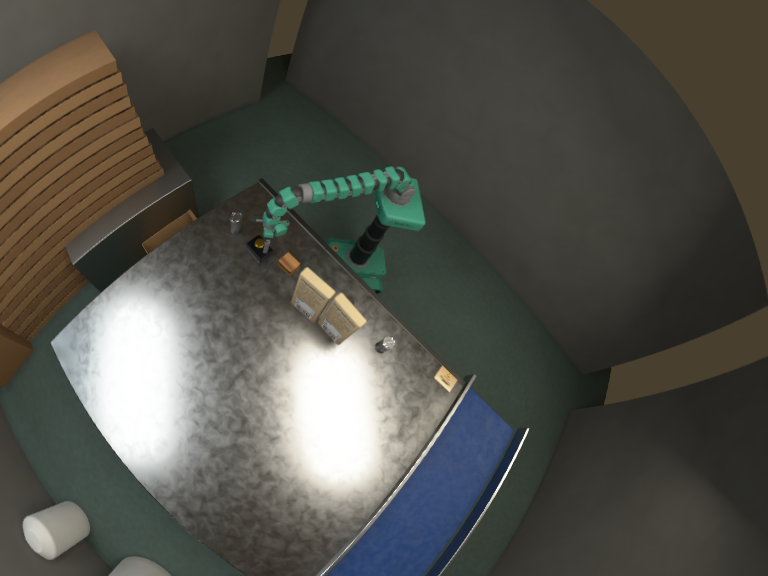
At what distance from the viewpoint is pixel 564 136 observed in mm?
2039

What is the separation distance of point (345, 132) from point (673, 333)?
182.64 inches

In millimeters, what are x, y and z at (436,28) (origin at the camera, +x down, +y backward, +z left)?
(-2410, -2015, -488)

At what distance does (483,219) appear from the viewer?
10.338 feet

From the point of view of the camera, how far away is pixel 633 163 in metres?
1.747

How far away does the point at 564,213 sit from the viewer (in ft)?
8.154

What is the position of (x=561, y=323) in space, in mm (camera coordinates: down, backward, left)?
(443, -3269, -2215)

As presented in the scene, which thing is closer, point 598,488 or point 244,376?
point 244,376

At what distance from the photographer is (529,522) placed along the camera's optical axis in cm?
219.7

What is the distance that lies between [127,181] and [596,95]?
3584mm

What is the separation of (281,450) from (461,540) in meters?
1.230

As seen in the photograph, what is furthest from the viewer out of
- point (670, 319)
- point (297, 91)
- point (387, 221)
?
point (297, 91)

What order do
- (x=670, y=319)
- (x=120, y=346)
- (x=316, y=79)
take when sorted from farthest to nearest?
1. (x=316, y=79)
2. (x=670, y=319)
3. (x=120, y=346)

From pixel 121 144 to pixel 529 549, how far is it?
4658 millimetres

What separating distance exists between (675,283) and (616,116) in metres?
1.726

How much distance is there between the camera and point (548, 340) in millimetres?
3416

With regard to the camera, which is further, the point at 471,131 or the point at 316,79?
the point at 316,79

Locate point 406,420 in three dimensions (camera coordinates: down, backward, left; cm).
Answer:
(73.5, -154.8, -12.5)

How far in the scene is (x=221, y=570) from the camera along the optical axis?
1.259 m

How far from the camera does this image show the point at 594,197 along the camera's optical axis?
2183mm

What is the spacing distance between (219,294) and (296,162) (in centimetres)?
205.2

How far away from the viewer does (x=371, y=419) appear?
1.479m

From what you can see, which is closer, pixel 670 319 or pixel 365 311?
pixel 365 311
